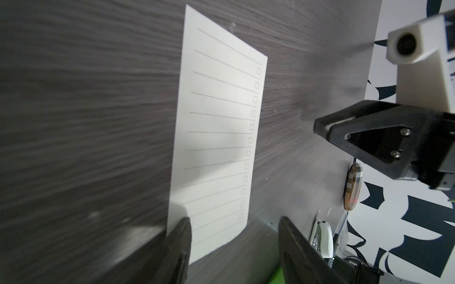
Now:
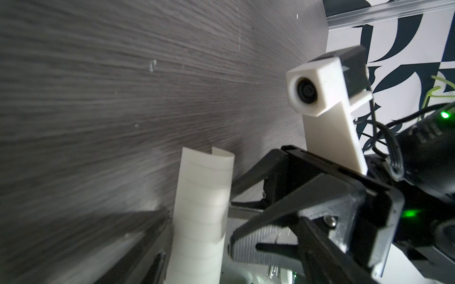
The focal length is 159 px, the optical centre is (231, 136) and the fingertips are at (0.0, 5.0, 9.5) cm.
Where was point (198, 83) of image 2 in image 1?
[261, 45]
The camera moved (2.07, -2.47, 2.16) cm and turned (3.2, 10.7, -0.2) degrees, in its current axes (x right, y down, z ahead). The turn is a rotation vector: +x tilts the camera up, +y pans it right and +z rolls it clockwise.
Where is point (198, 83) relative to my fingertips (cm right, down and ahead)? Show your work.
Match in image 1: (261, 45)
Lens distortion: small
Corrected for the turn = (261, 45) rotated by (-3.2, -10.7, 0.2) degrees = (231, 58)
Parallax in x = 231 - 198 = 33 px
Pixels from centre = 231 - 231 = 0 px
Depth = (focal length * move right - pixels from centre * move ahead) / parallax = (159 * 2.07 - 0 * 2.16) / 33 = (329.13 - 0) / 33 = 329.13 / 33 = 10.0 cm
Right of the camera: about -2.1 cm
Down from the camera: about -3.1 cm
From the fingertips = (right, down, depth) - fingertips = (-2.1, -3.1, 10.0) - (0.0, 5.0, 9.5) = (-2.1, -8.1, 0.5) cm
Between the fingers? no
